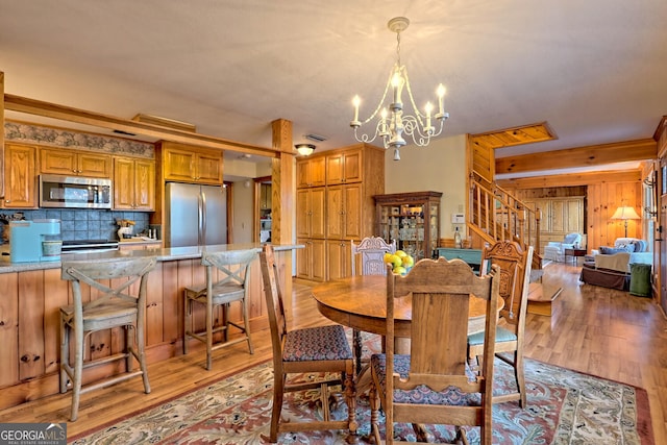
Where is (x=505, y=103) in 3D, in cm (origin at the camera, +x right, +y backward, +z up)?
(185, -350, 127)

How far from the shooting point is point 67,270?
191cm

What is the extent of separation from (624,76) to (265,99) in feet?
10.8

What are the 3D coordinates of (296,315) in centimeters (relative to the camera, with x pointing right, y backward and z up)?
(-46, -402, -114)

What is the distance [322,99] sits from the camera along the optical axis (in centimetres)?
341

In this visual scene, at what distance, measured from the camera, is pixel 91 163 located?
184 inches

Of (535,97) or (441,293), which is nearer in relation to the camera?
(441,293)

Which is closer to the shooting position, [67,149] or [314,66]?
[314,66]

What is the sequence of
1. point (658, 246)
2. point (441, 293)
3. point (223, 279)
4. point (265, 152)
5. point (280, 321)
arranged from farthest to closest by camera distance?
point (658, 246), point (265, 152), point (223, 279), point (280, 321), point (441, 293)

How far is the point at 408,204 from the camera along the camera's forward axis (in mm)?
5234

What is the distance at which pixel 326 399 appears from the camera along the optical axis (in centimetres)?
196

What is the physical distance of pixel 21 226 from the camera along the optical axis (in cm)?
216

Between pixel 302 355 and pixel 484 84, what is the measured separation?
9.32 ft

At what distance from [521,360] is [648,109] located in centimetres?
357

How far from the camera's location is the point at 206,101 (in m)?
3.47

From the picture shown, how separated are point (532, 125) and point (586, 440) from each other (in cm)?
368

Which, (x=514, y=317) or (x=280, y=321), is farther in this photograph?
(x=514, y=317)

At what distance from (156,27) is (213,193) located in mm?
3393

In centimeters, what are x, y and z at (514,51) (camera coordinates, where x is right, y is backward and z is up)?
(135, -243, 127)

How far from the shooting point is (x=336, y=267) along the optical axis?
18.8 feet

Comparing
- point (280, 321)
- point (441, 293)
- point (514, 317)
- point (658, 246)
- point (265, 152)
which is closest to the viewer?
point (441, 293)

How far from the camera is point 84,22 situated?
2068mm

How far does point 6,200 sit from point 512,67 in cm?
578
